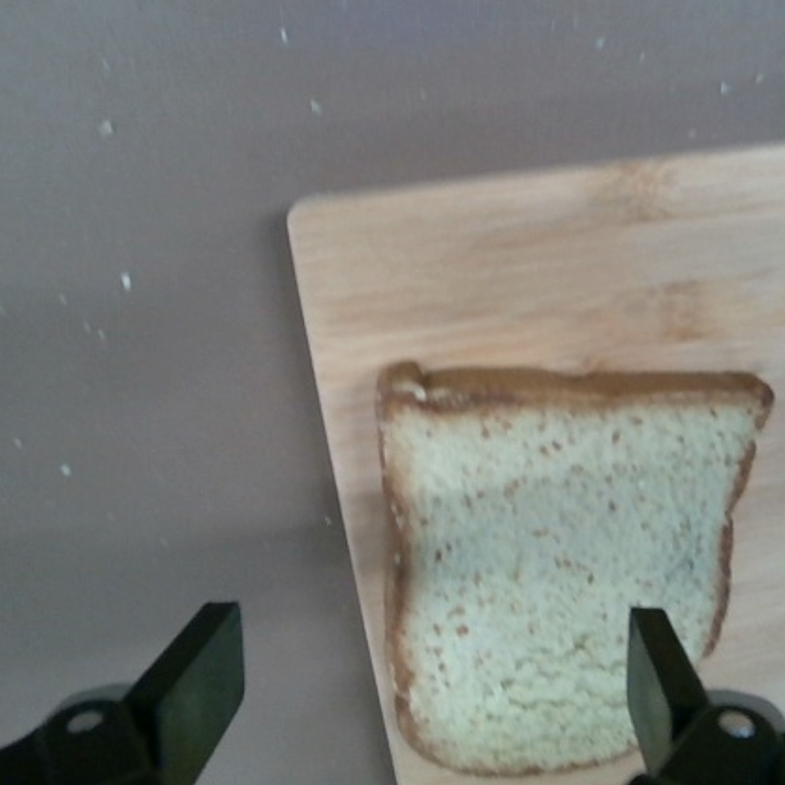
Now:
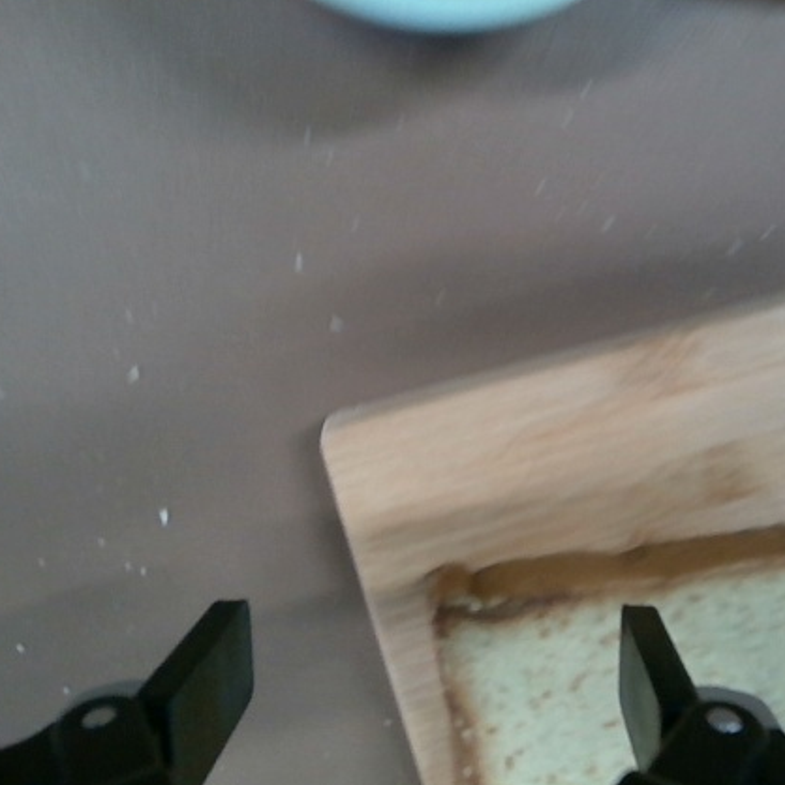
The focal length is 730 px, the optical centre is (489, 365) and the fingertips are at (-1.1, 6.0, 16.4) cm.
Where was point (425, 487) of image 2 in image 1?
[386, 279]
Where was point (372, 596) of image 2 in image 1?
[324, 382]
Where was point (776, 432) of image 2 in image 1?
[738, 278]
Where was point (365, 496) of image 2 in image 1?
[326, 279]
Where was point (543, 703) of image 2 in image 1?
[477, 503]
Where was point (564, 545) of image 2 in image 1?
[518, 359]
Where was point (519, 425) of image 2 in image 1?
[486, 229]
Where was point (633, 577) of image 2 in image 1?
[577, 391]
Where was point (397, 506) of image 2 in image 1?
[357, 294]
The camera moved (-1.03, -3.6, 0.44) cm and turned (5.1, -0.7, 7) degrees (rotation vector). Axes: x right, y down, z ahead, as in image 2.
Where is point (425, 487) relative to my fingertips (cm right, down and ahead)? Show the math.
In image 1: (386, 279)
Lens distortion: small
With the camera's turn undone = (386, 279) rotated by (-5.1, 0.7, -7) degrees = (390, 357)
Disparity in y = 357 - 487 = -130 px
Pixels from centre = 357 - 365 = -8 px
Depth = (focal length * move down - pixels from centre * move ahead) / disparity = (730 * (-3.6) - (-8) * 0.44) / (-130) = (-2628 - (-3.52)) / (-130) = -2624.48 / (-130) = 20.2 cm
Right of the camera = (x - centre x) * depth / focal length = (425 - 489) * 20.2 / 730 = -1.8 cm
Down from the camera = (y - centre y) * depth / focal length = (487 - 365) * 20.2 / 730 = 3.4 cm
From the fingertips = (right, down, depth) - fingertips = (-1.8, 3.4, 20.2) - (-1.1, 6.0, 16.4) = (-0.7, -2.6, 3.8) cm
Between the fingers? no
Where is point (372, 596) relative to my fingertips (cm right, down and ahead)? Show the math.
In image 1: (324, 382)
Lens distortion: small
With the camera's turn undone = (324, 382) rotated by (-5.1, 0.7, -7) degrees = (339, 467)
Disparity in y = 467 - 596 = -129 px
Pixels from centre = 467 - 365 = 102 px
Depth = (focal length * move down - pixels from centre * move ahead) / disparity = (730 * (-3.6) - 102 * 0.44) / (-129) = (-2628 - 44.88) / (-129) = -2672.88 / (-129) = 20.7 cm
Right of the camera = (x - centre x) * depth / focal length = (372 - 489) * 20.7 / 730 = -3.3 cm
Down from the camera = (y - centre y) * depth / focal length = (596 - 365) * 20.7 / 730 = 6.6 cm
From the fingertips = (right, down, depth) - fingertips = (-3.3, 6.6, 20.7) - (-1.1, 6.0, 16.4) = (-2.2, 0.6, 4.3) cm
Between the fingers? no
